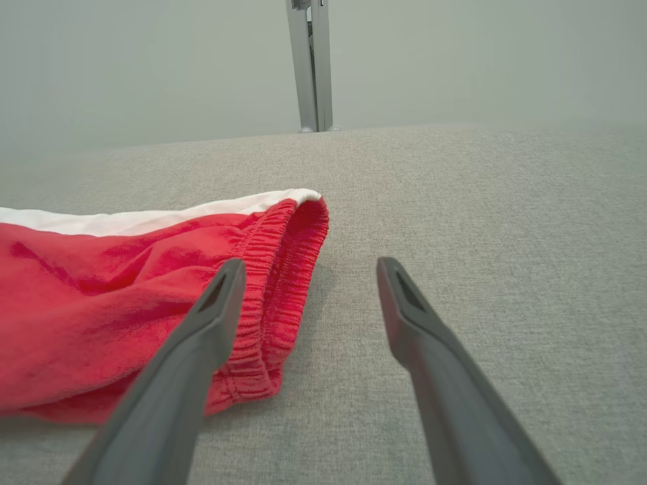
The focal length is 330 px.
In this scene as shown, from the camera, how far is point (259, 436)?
5.92 inches

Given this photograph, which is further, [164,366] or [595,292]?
[595,292]

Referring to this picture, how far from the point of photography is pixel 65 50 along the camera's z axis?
648 millimetres

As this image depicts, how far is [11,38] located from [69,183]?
1.995 feet

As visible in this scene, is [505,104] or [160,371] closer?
[160,371]

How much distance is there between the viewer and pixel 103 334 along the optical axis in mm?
142

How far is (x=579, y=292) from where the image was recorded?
198mm

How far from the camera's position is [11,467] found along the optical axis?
14.4cm

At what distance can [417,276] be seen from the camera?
211 millimetres

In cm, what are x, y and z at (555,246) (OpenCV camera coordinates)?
(15.1, 0.3, 22.6)

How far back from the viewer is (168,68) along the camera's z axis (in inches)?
26.58

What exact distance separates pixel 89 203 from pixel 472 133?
1.306ft

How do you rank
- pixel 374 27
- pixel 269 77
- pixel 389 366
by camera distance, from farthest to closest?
pixel 269 77 → pixel 374 27 → pixel 389 366

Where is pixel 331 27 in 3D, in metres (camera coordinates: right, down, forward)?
(0.016, -0.407, 0.626)

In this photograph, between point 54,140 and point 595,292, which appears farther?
point 54,140

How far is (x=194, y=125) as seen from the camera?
0.754m

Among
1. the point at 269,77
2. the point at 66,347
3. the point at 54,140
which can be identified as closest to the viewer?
the point at 66,347

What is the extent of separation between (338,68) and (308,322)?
24.63 inches

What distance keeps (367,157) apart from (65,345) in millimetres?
286

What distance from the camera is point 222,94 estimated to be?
2.327 feet

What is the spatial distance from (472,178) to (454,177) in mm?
15

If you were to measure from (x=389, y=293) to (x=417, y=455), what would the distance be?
94mm

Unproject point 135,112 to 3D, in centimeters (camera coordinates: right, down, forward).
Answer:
(-43.6, -30.3, 73.4)
